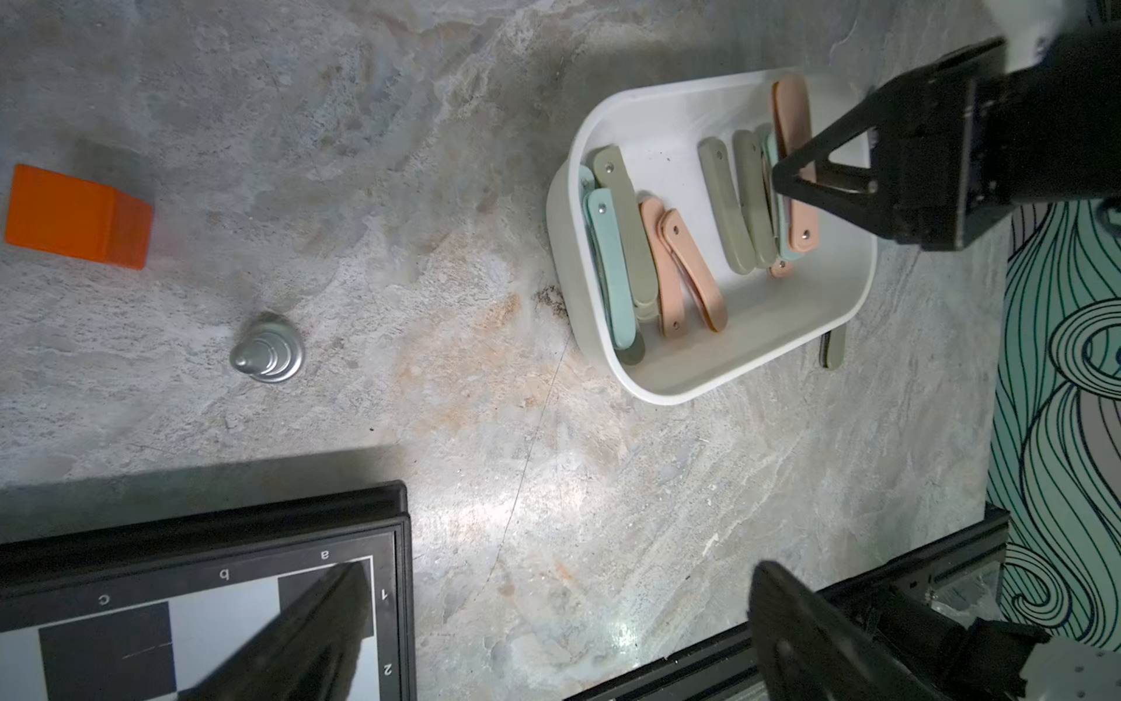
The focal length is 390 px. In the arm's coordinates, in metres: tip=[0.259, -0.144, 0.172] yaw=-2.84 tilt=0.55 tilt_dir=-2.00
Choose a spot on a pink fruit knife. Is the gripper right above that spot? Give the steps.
Pink fruit knife: at (791, 121)
Where the gripper would land: (453, 426)
Offset right in the image ≈ 0.202 m
Offset up in the image ≈ 0.178 m
Image right, in the arm's axes = (cos(yaw), sin(yaw)) = (cos(-2.84), sin(-2.84)) = (-0.955, -0.297)
Image up, in the arm's axes = (-sin(yaw), cos(yaw)) = (0.297, -0.955)
Move = offset right · image right + offset up · image up = 0.202 · (-0.955, -0.297) + 0.178 · (0.297, -0.955) = (-0.140, -0.230) m
Target = tip + move = (0.259, -0.144) + (-0.140, -0.230) = (0.119, -0.374) m
Distance to move = √((-0.140)² + (-0.230)²) = 0.269 m
Lined up (within 0.02 m)? 0.269 ≥ 0.02, so no
